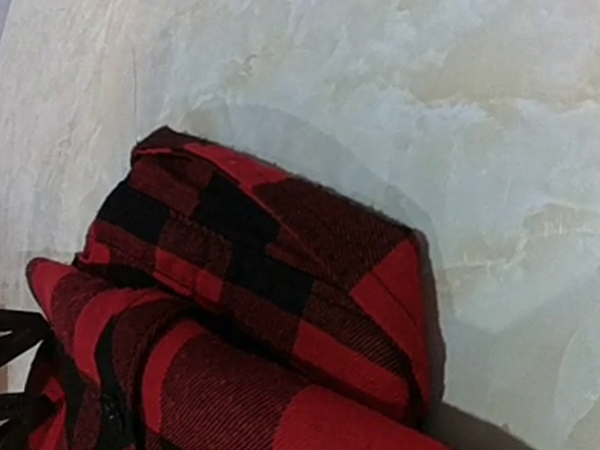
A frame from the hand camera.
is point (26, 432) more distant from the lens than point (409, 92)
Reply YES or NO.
YES
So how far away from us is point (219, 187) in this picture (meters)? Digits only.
0.177
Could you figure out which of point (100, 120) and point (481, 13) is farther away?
point (100, 120)
